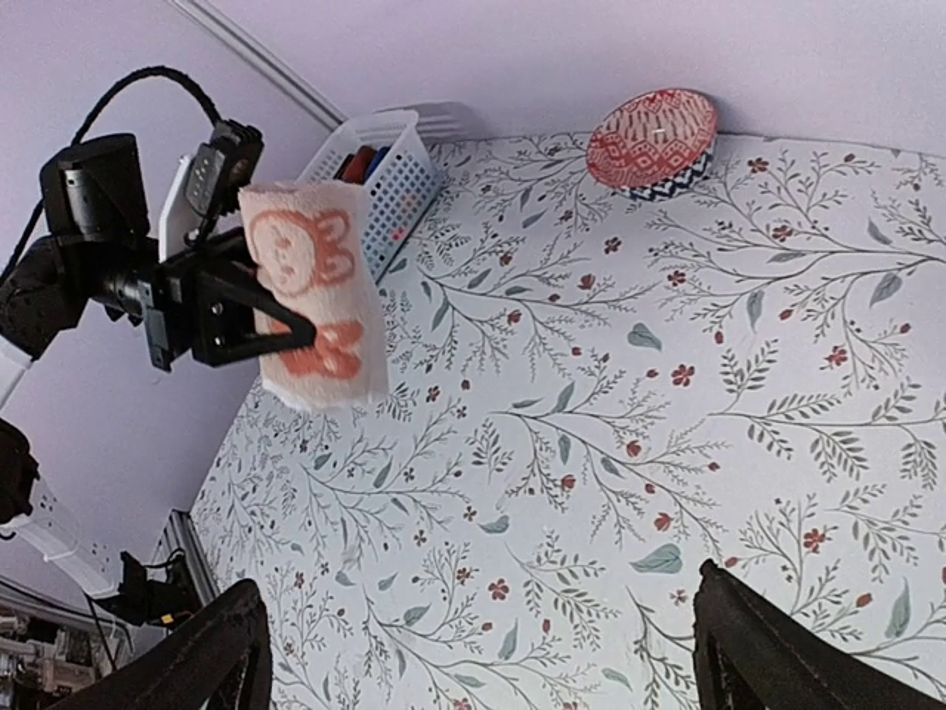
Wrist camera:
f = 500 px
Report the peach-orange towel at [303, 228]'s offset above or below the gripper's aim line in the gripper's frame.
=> 0.043 m up
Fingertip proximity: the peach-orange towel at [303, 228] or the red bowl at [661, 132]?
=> the peach-orange towel
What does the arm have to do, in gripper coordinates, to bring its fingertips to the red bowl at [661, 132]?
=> 0.169 m right, 0.095 m up and 0.388 m forward
